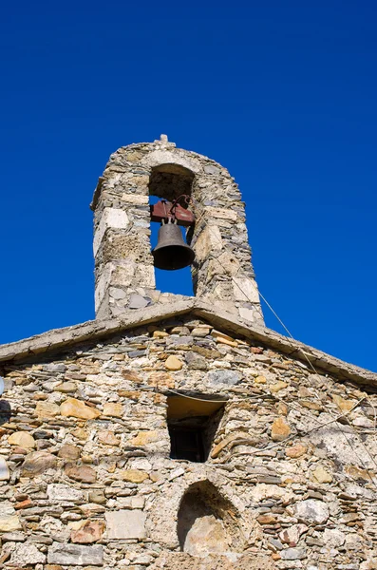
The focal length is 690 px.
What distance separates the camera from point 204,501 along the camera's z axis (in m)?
5.27

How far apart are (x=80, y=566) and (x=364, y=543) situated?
221 cm

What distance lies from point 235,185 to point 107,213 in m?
1.63

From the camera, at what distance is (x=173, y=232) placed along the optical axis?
22.7 feet

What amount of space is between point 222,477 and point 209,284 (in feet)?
7.24

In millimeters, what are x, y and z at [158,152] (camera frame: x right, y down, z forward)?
(-333, -1452, 7582)

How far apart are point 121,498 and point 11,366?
1.27m

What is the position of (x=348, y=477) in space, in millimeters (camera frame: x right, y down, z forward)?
(1303, 1571, 5652)

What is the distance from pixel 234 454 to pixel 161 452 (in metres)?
0.60

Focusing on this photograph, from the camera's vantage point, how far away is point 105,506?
4789 millimetres

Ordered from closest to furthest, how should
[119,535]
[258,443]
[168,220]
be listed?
[119,535] → [258,443] → [168,220]

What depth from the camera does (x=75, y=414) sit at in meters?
5.14

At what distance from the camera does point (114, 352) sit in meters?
5.61

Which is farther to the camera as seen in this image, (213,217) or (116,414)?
(213,217)

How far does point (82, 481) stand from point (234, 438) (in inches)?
50.9

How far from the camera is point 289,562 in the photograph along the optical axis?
4.97m

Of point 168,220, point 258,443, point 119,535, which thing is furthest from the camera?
point 168,220

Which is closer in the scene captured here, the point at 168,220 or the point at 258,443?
the point at 258,443

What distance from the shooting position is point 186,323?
6.05 meters

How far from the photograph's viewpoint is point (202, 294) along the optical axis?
22.8 feet

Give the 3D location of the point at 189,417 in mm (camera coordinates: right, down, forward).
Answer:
(8, 1128, 5891)

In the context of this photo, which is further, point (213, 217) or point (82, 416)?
point (213, 217)

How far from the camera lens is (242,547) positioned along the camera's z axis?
4988 mm
